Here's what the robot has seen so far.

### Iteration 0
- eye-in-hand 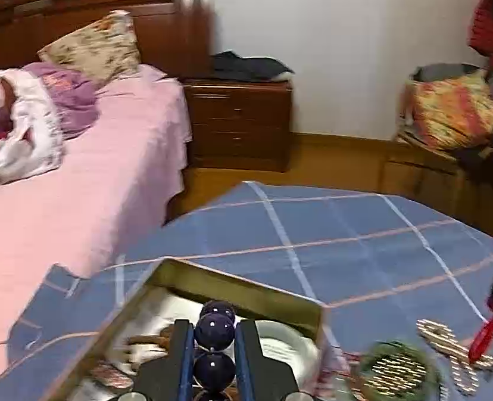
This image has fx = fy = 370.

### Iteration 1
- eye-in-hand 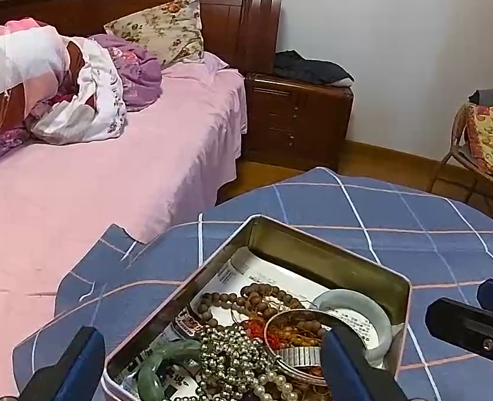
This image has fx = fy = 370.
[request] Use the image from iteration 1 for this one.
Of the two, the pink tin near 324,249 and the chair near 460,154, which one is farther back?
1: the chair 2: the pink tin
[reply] 1
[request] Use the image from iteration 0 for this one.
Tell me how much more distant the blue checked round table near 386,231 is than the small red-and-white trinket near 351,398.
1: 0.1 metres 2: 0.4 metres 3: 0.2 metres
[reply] 3
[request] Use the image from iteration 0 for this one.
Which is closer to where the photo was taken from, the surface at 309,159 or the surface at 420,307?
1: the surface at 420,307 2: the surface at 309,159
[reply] 1
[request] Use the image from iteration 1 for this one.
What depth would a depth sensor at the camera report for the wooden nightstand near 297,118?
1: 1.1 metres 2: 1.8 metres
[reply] 2
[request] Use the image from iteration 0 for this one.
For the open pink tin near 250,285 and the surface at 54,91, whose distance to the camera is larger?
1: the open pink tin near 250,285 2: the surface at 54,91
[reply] 2
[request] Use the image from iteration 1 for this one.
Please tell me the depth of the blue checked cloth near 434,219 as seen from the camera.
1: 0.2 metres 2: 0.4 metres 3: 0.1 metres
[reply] 2
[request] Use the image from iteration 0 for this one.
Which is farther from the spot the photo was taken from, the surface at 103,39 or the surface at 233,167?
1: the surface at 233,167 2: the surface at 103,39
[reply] 1
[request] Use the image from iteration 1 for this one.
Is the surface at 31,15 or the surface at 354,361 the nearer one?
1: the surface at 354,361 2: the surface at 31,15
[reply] 1
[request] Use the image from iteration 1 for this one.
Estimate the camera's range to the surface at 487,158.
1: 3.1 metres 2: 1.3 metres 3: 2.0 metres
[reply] 2
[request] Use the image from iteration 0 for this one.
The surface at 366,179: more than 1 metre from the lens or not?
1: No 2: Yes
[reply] 2
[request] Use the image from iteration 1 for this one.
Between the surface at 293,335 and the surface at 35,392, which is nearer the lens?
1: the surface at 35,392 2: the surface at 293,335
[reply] 1
